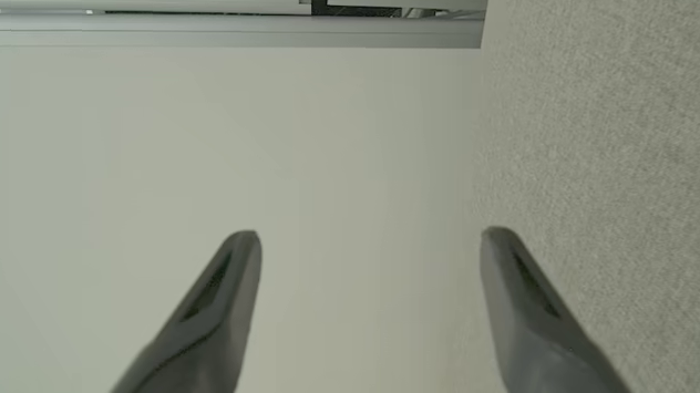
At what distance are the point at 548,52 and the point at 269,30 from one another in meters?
0.473

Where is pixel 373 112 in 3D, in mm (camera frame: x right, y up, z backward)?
(32, 113, -722)

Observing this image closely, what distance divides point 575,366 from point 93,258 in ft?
2.712

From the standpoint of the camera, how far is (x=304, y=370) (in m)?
0.943

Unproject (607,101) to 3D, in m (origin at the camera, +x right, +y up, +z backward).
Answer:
(0.098, 0.036, -0.203)

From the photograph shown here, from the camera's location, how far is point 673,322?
0.171m

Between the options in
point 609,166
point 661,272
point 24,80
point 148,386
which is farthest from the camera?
point 24,80

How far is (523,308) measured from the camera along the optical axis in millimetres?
87

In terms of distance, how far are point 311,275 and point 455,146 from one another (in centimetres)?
29.6

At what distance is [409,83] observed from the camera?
2.308 feet

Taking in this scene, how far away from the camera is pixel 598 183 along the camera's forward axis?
21.1 cm

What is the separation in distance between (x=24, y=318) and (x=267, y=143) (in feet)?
1.524

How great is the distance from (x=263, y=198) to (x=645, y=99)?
2.089 ft

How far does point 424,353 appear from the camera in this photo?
945mm

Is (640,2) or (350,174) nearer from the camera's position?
(640,2)

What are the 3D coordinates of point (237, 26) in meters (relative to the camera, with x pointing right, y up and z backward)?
(-0.140, 0.211, -0.661)

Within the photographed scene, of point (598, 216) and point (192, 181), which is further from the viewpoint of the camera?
point (192, 181)

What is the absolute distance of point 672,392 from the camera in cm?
17.3

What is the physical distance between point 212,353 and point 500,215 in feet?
0.873

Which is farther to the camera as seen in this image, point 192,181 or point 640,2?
point 192,181

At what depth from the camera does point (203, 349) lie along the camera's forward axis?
8.2cm

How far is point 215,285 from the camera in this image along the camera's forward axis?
0.094 metres

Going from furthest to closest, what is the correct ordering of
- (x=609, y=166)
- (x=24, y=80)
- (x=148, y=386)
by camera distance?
(x=24, y=80) > (x=609, y=166) > (x=148, y=386)
